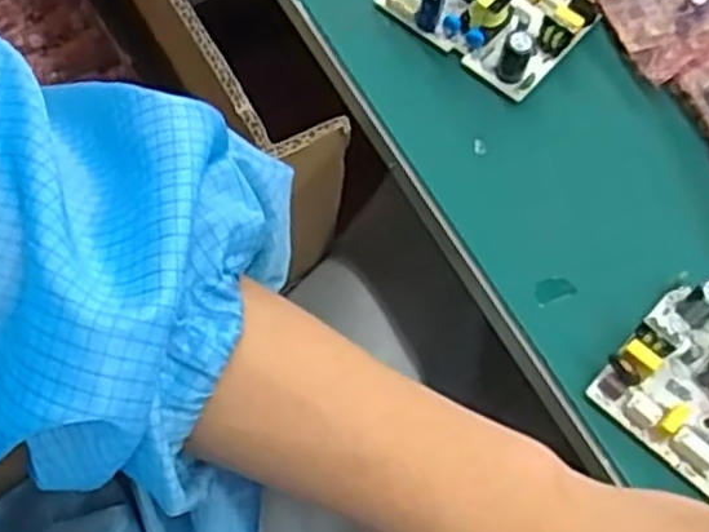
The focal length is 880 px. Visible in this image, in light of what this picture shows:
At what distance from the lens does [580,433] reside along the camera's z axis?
0.33 meters

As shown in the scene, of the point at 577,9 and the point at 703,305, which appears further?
the point at 577,9

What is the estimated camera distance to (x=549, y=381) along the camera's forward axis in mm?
330

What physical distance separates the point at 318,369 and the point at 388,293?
171mm

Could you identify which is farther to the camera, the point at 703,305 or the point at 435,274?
the point at 435,274

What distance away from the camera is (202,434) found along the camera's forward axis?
277mm

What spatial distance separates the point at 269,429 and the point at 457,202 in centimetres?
13.9

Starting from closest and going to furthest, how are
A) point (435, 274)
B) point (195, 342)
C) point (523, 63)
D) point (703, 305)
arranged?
point (195, 342) → point (703, 305) → point (523, 63) → point (435, 274)

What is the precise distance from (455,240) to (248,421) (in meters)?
0.13

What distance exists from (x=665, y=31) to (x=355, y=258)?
186mm

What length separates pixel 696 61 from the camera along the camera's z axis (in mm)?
381

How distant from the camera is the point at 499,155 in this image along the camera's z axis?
374 mm

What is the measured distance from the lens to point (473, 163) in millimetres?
373

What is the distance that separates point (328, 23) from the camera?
39.9 cm

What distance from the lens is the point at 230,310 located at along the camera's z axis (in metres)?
0.28

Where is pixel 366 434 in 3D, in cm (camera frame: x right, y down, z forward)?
(0.4, 5.3, 27.5)

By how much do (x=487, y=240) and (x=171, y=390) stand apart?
0.488 ft

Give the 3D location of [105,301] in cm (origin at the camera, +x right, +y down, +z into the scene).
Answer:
(-6.9, 1.0, 24.0)

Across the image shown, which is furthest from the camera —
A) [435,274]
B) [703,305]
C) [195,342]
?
[435,274]

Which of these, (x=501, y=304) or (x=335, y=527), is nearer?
(x=501, y=304)

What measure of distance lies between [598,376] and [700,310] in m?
0.04

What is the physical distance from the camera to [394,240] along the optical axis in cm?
46.7

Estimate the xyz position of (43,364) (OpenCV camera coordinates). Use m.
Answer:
(-0.085, 0.027, 0.236)
